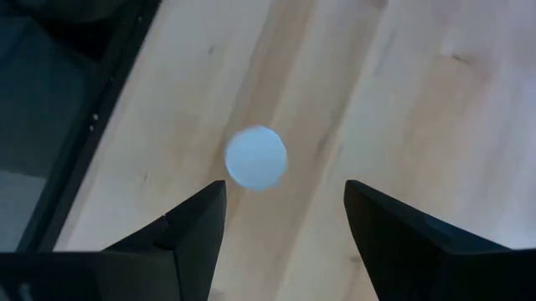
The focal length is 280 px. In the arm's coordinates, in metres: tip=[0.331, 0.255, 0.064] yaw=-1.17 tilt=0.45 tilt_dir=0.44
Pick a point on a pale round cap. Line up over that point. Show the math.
Pale round cap: pixel (256, 157)
Where the gripper would land: (284, 188)
Offset right in the image ~ -0.015 m
Offset up in the image ~ 0.016 m
Image right, in the arm's axes = (cos(yaw), sin(yaw)) = (cos(-1.17), sin(-1.17)) = (0.390, -0.921)
Image up, in the arm's axes = (-sin(yaw), cos(yaw)) = (0.921, 0.390)
Move = offset right * image right + offset up * image up = -0.015 * (0.390, -0.921) + 0.016 * (0.921, 0.390) = (0.009, 0.020) m
Goal = tip + move = (0.331, 0.255) + (0.009, 0.020) = (0.340, 0.275) m
Distance to move = sqrt(0.009**2 + 0.020**2) = 0.022 m
Already lined up (within 0.02 m)? 0.022 >= 0.02, so no
